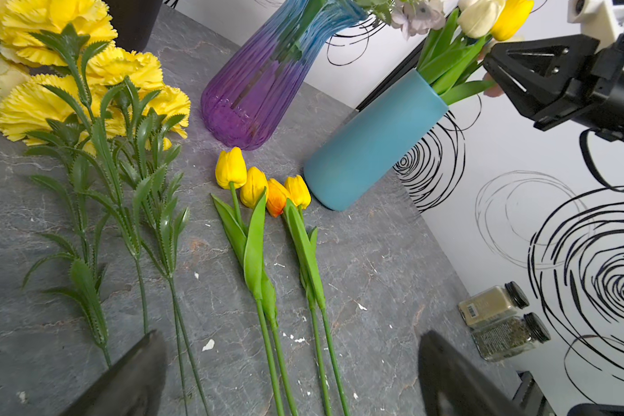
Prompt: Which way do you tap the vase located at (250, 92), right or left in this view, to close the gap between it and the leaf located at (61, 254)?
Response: Left

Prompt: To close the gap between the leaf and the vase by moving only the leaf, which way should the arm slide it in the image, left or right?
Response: Right

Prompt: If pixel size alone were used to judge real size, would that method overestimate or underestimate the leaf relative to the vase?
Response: Overestimate

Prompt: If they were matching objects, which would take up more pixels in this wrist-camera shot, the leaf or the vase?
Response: The leaf

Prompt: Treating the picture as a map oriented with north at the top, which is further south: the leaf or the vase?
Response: The leaf

